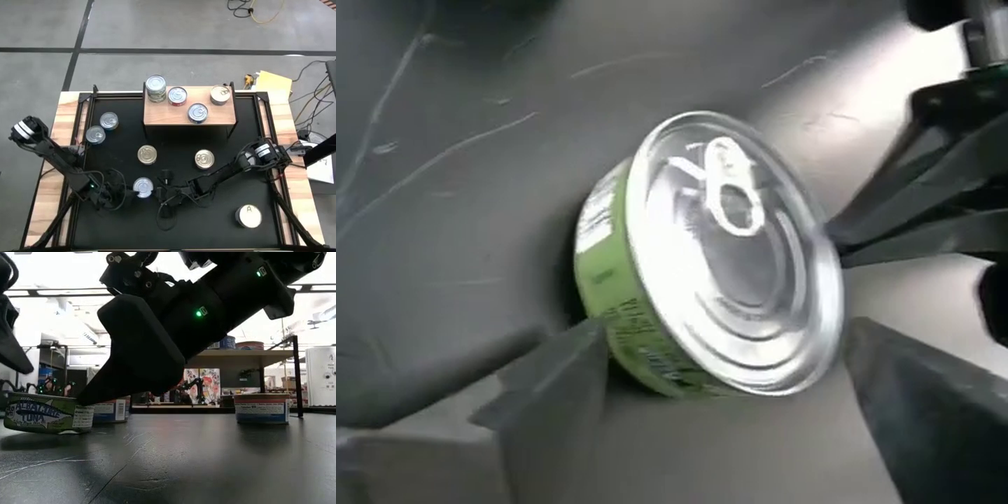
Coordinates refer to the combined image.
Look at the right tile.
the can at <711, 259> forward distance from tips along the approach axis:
1.0 in
